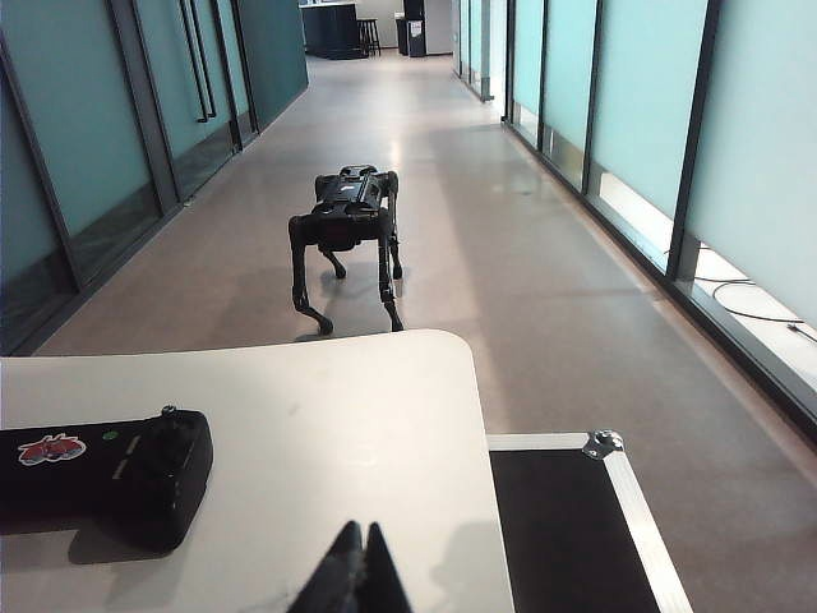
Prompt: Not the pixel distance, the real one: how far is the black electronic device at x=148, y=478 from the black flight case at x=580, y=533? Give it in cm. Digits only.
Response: 41.1

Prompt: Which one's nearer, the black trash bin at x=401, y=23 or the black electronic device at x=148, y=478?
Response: black electronic device

